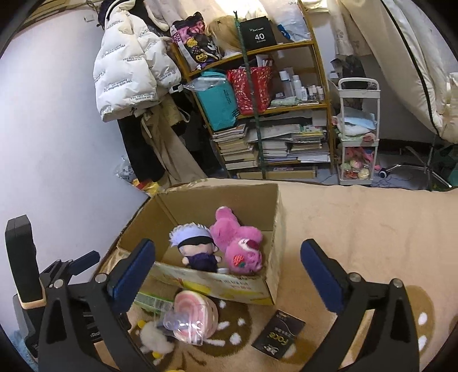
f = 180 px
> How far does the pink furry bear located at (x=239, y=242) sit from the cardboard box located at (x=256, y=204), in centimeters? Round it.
7 cm
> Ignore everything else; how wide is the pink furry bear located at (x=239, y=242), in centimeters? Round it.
7 cm
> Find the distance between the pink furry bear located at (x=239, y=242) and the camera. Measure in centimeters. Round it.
24 cm
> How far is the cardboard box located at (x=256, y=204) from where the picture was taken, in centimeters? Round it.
28 cm
